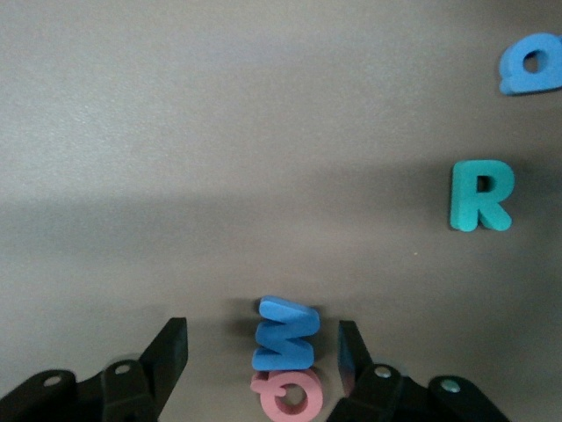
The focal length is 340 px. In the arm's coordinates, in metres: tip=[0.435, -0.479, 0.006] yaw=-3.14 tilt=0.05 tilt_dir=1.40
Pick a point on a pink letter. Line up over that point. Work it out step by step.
Pink letter: at (290, 393)
Going straight down, the gripper lands at: (263, 334)
Error right in the image ≈ 0.013 m
Error up in the image ≈ -0.038 m
Image right, in the arm's axes = (cos(yaw), sin(yaw)) = (cos(-3.14), sin(-3.14)) = (-1.000, -0.002)
Image up, in the arm's axes = (-sin(yaw), cos(yaw)) = (0.002, -1.000)
Move = error right × image right + error up × image up = 0.013 × (-1.000, -0.002) + (-0.038) × (0.002, -1.000) = (-0.013, 0.038) m
Goal = tip + move = (0.435, -0.479) + (-0.013, 0.038) = (0.422, -0.441) m
Distance to move = √((-0.013)² + 0.038²) = 0.040 m
Already lined up (within 0.02 m)? 0.040 ≥ 0.02, so no
